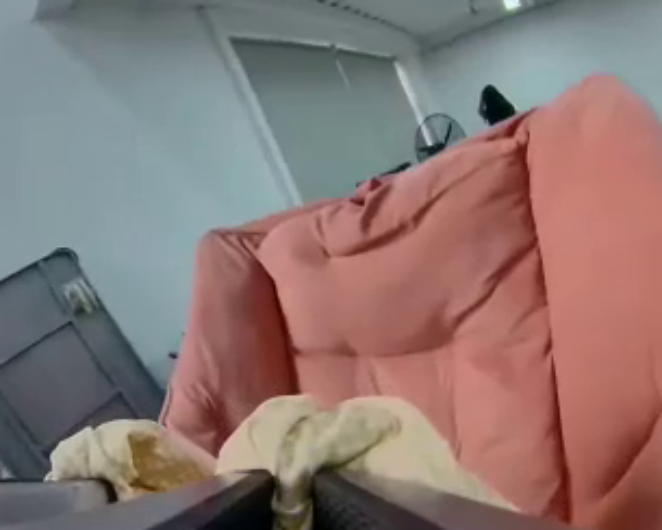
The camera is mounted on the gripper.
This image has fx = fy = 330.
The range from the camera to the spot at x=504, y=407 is 0.32 m.
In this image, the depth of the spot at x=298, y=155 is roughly 2.70 m.
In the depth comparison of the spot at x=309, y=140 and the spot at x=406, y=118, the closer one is the spot at x=309, y=140.
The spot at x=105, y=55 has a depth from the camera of 1.45 m.
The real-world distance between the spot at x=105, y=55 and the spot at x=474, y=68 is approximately 4.75 m.
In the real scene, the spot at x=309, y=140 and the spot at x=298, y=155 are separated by 0.25 m, point to point.
